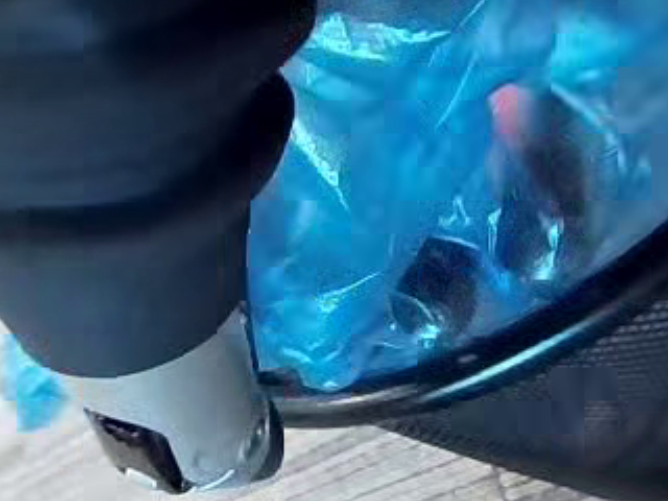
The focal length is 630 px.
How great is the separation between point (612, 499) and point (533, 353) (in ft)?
0.590

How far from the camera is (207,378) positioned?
10.3cm

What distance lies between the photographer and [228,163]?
0.070m

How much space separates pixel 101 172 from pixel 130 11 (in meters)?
0.018

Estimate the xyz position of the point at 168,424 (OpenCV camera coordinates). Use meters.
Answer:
(-0.028, 0.029, 0.105)

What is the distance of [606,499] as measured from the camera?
27.9cm

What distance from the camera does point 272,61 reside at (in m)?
0.066

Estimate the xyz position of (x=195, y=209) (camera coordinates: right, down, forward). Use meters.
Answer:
(-0.016, -0.005, 0.071)

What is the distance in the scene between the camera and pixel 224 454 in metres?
0.114

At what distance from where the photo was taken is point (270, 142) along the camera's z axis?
0.255 ft

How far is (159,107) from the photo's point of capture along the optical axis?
59 mm

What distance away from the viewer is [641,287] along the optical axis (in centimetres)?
14.3

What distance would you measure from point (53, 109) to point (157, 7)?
13 millimetres

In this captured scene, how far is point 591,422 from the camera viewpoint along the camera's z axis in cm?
21.3

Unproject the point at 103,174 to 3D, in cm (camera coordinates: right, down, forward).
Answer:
(-2.3, -0.8, 6.4)

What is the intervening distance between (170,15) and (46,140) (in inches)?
0.65
